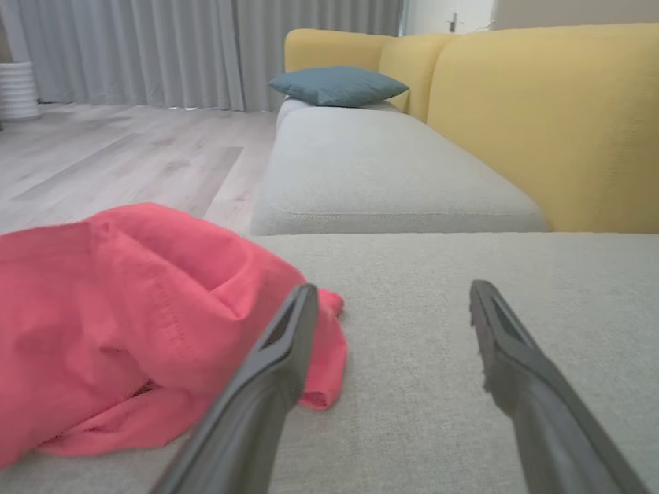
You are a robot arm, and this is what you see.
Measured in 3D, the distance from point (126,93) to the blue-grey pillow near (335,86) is 2.70 m.
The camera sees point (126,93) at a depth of 3.61 m.
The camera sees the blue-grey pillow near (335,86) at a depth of 1.66 m.
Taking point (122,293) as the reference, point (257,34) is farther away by 3.26 m.
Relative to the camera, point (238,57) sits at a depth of 3.53 m.
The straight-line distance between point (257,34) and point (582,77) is 3.35 m.
